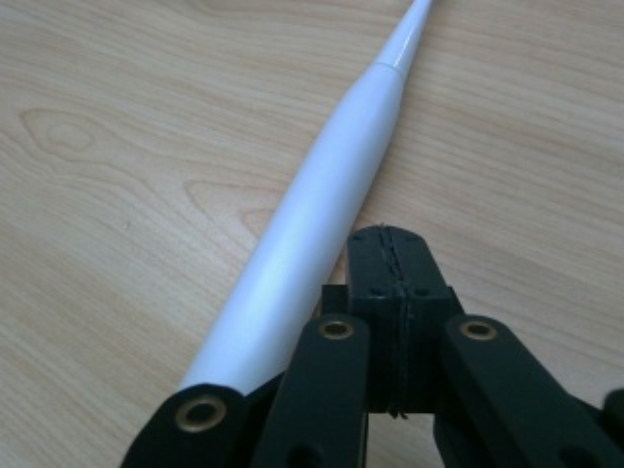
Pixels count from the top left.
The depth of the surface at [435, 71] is 0.177 m.
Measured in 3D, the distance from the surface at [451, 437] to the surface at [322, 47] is 0.175 m.
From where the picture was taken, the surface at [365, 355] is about 0.063 m away.
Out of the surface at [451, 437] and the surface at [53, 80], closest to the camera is the surface at [451, 437].
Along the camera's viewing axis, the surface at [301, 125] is 0.176 m out.
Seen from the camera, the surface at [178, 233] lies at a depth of 0.163 m.
